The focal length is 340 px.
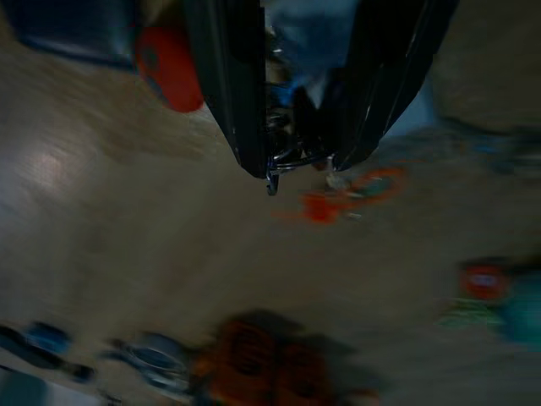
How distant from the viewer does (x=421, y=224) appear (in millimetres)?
224

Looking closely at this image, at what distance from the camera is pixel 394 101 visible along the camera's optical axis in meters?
0.076

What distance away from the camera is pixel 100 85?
18.9cm

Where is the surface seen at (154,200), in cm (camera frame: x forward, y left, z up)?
(25.8, 8.8, 0.6)

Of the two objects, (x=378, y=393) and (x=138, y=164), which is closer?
(x=138, y=164)

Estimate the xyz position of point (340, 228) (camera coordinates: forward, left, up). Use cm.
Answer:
(24.1, -5.1, -1.4)

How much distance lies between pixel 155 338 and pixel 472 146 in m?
0.451

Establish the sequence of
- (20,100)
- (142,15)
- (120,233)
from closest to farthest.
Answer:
(142,15) → (20,100) → (120,233)

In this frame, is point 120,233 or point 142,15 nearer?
point 142,15

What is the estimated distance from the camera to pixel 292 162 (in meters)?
0.103

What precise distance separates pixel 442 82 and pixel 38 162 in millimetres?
271

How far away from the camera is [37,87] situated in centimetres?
19.7

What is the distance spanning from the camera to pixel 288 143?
10.3 cm

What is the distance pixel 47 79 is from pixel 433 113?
214 millimetres

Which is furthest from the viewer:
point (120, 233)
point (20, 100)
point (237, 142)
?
point (120, 233)

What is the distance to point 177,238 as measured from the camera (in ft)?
0.955

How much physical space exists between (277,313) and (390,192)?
203 millimetres

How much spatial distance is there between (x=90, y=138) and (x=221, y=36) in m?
0.192

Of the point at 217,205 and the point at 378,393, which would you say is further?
the point at 378,393

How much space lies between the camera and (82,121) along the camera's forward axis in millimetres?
211

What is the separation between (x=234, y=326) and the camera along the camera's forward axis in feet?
1.243

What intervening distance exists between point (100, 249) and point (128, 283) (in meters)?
0.063

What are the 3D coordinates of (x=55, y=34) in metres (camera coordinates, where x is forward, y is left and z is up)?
(0.156, 0.099, 0.082)
